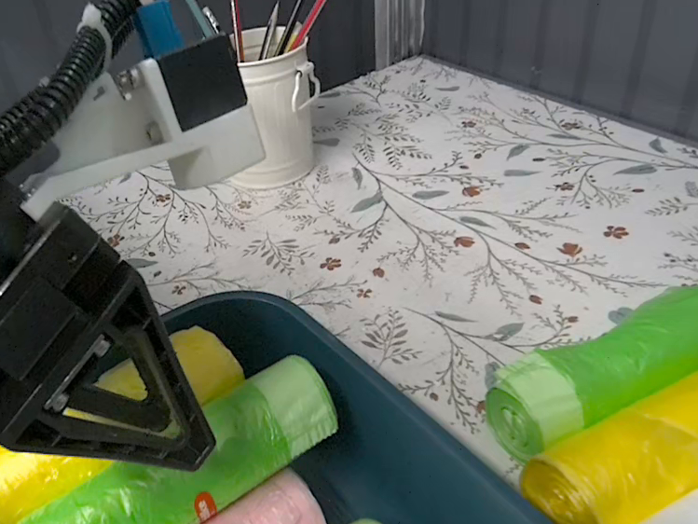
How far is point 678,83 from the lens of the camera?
0.656 m

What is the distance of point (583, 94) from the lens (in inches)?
29.00

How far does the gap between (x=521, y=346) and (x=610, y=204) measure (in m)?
0.182

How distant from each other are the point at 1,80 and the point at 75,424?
600 millimetres

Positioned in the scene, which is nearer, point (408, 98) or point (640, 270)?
point (640, 270)

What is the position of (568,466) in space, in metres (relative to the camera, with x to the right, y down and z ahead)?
(0.097, 0.088, 0.304)

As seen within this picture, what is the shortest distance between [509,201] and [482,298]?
0.130 m

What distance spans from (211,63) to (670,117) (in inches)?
22.48

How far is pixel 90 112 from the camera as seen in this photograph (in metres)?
0.202

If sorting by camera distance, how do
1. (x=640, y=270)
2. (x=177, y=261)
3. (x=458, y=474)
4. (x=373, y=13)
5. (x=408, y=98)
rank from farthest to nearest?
1. (x=373, y=13)
2. (x=408, y=98)
3. (x=177, y=261)
4. (x=640, y=270)
5. (x=458, y=474)

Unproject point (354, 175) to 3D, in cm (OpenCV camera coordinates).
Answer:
(-0.1, -7.6, 63.0)

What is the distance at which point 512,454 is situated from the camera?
35.4 centimetres

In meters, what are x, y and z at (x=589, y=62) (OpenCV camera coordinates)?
(0.236, -0.187, 0.721)

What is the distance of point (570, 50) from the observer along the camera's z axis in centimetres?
73.4

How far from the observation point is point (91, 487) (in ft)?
0.798

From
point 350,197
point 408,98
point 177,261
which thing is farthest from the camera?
point 408,98

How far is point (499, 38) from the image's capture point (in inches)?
31.81

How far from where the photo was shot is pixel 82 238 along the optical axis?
0.553ft

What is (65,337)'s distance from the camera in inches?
6.76

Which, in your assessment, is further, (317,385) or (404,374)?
(404,374)

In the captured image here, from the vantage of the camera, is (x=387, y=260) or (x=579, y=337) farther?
(x=387, y=260)

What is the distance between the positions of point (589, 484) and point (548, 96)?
533 mm

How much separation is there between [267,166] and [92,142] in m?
0.412
